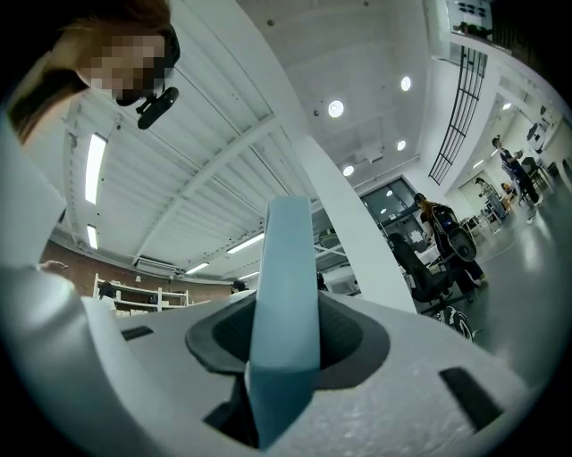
(1) How far does the camera sit from point (201, 274)? Tell me briefly.
Solution: Maybe 5.01 metres.
(2) 0.17 metres — is point (290, 241) closer than that to the camera?
Solution: yes
(3) Now determine: point (328, 168) or point (254, 249), which is farther from the camera? Answer in a sentence.
Solution: Point (254, 249) is the more distant one.
(4) What's the distance from my viewpoint to point (245, 167)? Answer in a sentence.
Solution: That's 1.86 metres.
(5) Length of the straight line joining point (291, 300) and point (290, 241)? Tell me briefly.
Solution: About 0.04 metres apart.
(6) Between point (254, 249) and point (245, 167), how far is it? Tell me briefly.
Solution: approx 3.08 metres
(7) Looking at this photo, is point (291, 300) farther from the camera than point (206, 211)?
Solution: no
